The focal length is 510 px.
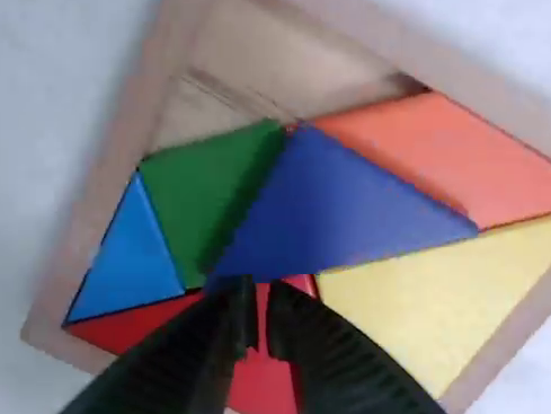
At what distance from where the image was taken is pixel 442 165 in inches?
4.51

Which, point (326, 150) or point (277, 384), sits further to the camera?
point (277, 384)

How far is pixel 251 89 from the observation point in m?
0.117

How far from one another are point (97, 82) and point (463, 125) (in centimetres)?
8.5

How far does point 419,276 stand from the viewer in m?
0.124

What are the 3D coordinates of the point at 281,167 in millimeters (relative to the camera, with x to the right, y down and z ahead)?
(1, -9, 113)

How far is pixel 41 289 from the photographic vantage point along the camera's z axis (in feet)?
0.434

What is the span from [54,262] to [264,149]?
61mm

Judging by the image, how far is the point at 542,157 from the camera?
0.114m

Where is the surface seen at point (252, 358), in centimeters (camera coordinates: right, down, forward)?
(-0.6, 4.1, 13.6)

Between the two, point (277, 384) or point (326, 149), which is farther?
point (277, 384)

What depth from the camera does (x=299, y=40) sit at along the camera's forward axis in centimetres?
11.3

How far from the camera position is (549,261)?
122mm

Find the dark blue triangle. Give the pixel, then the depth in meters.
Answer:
[338,202], 0.114 meters

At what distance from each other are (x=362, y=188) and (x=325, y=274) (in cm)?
2.5

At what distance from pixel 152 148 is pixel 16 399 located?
0.094 metres

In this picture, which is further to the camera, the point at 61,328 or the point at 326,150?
the point at 61,328

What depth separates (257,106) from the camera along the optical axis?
0.118m
